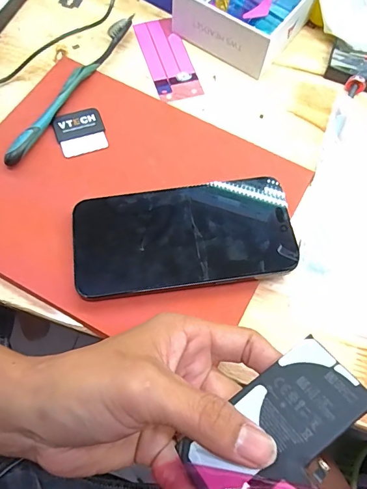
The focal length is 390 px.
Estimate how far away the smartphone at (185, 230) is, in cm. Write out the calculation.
Edges: (72, 252), (290, 223)
Physical size across the line of sight ~ 16.2 cm
Apparent size = sqrt((290 - 72)**2 + (252 - 223)**2) = 220 px
Distance = focal length * physical size / apparent size = 390 * 16.2 / 220 = 28.7 cm
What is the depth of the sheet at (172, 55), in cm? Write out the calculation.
Edges: (152, 20), (183, 98)
Physical size across the line of sight ~ 8.2 cm
Apparent size = sqrt((183 - 152)**2 + (98 - 20)**2) = 84 px
Distance = focal length * physical size / apparent size = 390 * 8.2 / 84 = 38.1 cm
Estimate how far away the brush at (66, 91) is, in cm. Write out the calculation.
Edges: (132, 15), (5, 165)
Physical size across the line of sight ~ 17.0 cm
Apparent size = sqrt((132 - 5)**2 + (165 - 15)**2) = 197 px
Distance = focal length * physical size / apparent size = 390 * 17.0 / 197 = 33.7 cm
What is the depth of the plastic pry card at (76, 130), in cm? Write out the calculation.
Edges: (56, 139), (104, 126)
Physical size across the line of sight ~ 4.1 cm
Apparent size = sqrt((104 - 56)**2 + (139 - 126)**2) = 50 px
Distance = focal length * physical size / apparent size = 390 * 4.1 / 50 = 32.0 cm
